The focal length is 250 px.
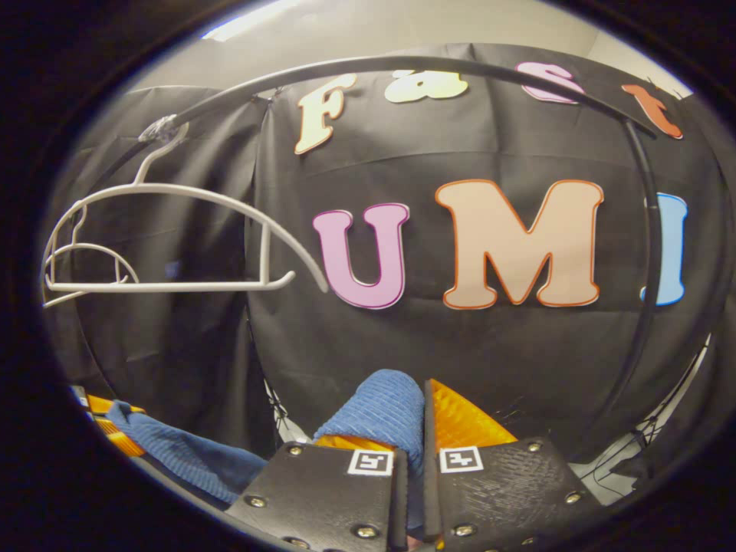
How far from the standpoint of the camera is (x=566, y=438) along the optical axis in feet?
1.110

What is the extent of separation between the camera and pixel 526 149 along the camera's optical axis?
1.204 feet

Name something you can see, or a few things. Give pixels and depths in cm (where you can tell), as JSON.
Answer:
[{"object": "bare white hanger", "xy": [172, 285]}, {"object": "black rail", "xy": [395, 63]}, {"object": "garment", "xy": [379, 410], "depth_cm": 8.9}]

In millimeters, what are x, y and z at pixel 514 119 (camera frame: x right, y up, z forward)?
(309, 418, 369)

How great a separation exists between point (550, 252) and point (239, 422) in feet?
3.756

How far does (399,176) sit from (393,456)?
22.65 inches

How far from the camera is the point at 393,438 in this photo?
71mm

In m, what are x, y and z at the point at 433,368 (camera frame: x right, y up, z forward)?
(0.150, -0.252, 0.529)

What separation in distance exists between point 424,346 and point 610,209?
55.0 cm

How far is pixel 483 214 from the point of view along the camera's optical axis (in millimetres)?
421

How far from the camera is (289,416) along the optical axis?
82.5cm

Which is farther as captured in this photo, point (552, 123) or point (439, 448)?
point (552, 123)

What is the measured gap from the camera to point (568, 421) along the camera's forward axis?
34.2 cm

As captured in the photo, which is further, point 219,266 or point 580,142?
point 219,266

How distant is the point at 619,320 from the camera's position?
29.0 centimetres

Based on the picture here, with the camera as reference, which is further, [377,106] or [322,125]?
[322,125]

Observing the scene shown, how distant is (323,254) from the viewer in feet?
2.218

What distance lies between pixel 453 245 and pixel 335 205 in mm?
344
